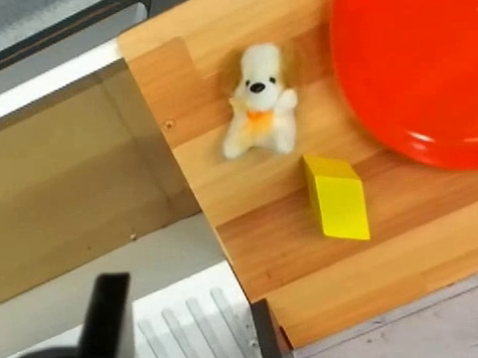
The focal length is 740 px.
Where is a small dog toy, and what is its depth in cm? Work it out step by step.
Location: (263, 104)
Edge pixels: (259, 44), (259, 148)
Apparent size = 148 - 44 = 104 px
Actual size ≈ 5.9 cm
Depth = focal length * actual size / apparent size = 740 * 5.9 / 104 = 42.0 cm
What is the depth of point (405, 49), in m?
0.422
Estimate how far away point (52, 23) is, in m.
1.003
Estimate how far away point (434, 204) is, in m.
0.461
